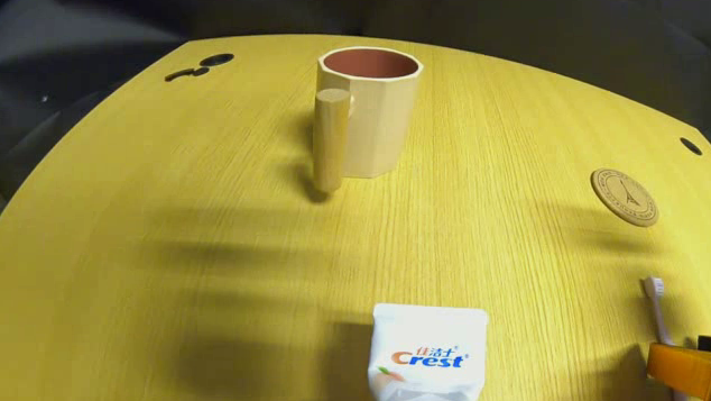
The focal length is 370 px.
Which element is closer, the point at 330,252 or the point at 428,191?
the point at 330,252

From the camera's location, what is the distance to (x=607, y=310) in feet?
0.683

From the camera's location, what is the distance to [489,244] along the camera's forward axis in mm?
253

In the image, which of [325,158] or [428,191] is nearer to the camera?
[325,158]

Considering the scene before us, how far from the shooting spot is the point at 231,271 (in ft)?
0.751

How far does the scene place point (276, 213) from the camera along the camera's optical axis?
0.268 m

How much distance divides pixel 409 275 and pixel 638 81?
62.1 cm

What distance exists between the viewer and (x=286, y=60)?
1.606 feet

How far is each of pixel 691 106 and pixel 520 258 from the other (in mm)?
648

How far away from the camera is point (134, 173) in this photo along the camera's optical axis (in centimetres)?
30.3

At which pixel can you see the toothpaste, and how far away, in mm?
(426, 385), 112 mm

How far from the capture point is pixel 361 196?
0.937 ft

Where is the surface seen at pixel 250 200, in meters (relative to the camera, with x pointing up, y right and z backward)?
(0.003, -0.083, -0.278)

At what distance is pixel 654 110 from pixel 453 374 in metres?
0.746

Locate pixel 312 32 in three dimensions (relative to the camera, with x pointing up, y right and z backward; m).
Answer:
(0.339, -0.090, -0.570)

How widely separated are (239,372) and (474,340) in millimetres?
137

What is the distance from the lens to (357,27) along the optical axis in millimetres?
549

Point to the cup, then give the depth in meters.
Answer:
[371, 110], 0.253 meters

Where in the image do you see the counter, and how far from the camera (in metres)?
[163,308], 0.206 metres

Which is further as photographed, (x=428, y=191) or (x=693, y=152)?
(x=693, y=152)
